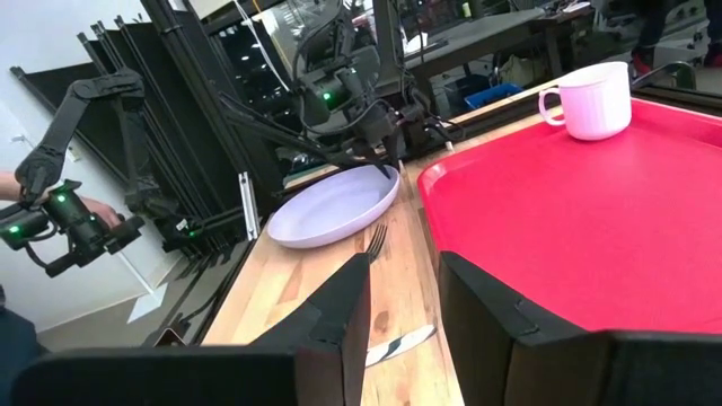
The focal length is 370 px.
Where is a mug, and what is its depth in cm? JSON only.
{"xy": [592, 90], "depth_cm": 50.0}
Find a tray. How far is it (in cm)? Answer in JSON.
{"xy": [584, 219], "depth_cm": 39.5}
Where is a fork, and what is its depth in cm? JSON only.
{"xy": [379, 232], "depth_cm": 53.6}
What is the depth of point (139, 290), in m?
2.959
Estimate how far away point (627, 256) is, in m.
0.328
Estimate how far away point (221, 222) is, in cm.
84.6
